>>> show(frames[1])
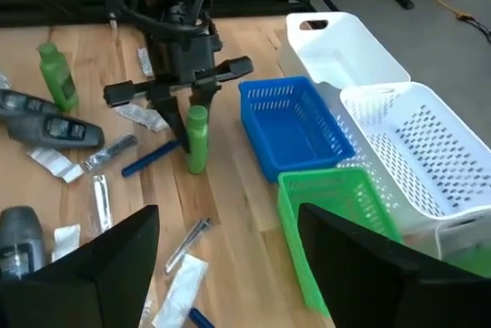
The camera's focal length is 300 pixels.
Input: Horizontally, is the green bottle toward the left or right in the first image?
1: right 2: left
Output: 2
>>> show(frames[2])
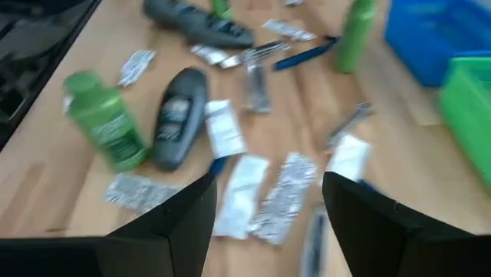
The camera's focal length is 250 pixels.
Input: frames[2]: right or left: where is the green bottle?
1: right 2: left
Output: 2
